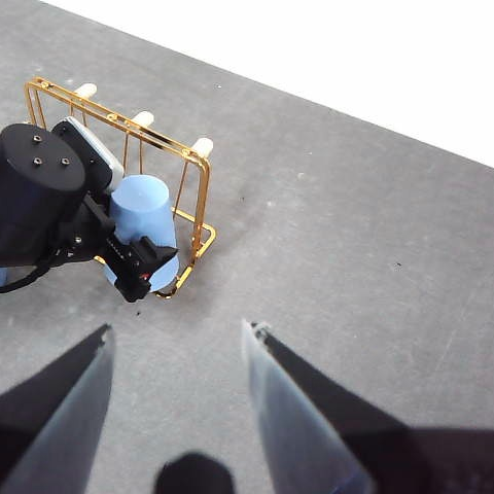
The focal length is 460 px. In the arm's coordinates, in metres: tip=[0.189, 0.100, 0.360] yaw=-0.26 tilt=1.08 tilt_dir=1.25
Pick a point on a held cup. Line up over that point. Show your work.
Held cup: pixel (144, 211)
Going straight down, the gripper lands: below the image
Gap right in the image ≈ -0.015 m
Gap up in the image ≈ 0.209 m
Image right, in the arm's axes = (cos(yaw), sin(yaw)) = (cos(-0.26), sin(-0.26)) = (0.966, -0.257)
Image up, in the arm's axes = (-sin(yaw), cos(yaw)) = (0.257, 0.966)
Move = gap right × image right + gap up × image up = -0.015 × (0.966, -0.257) + 0.209 × (0.257, 0.966) = (0.039, 0.206) m
Target = tip + move = (0.189, 0.100) + (0.039, 0.206) = (0.228, 0.306) m
Length of the move = √(0.039² + 0.206²) = 0.210 m
Lined up to begin with (within 0.02 m)? 0.210 ≥ 0.02, so no
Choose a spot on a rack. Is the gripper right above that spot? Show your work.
Rack: pixel (201, 197)
Going straight down, the gripper lands: below the image
Gap right in the image ≈ 0.041 m
Gap up in the image ≈ 0.282 m
Image right, in the arm's axes = (cos(yaw), sin(yaw)) = (cos(-0.26), sin(-0.26)) = (0.966, -0.257)
Image up, in the arm's axes = (-sin(yaw), cos(yaw)) = (0.257, 0.966)
Move = gap right × image right + gap up × image up = 0.041 × (0.966, -0.257) + 0.282 × (0.257, 0.966) = (0.112, 0.262) m
Target = tip + move = (0.189, 0.100) + (0.112, 0.262) = (0.301, 0.362) m
Length of the move = √(0.112² + 0.262²) = 0.285 m
Lined up (within 0.02 m)? 0.285 ≥ 0.02, so no
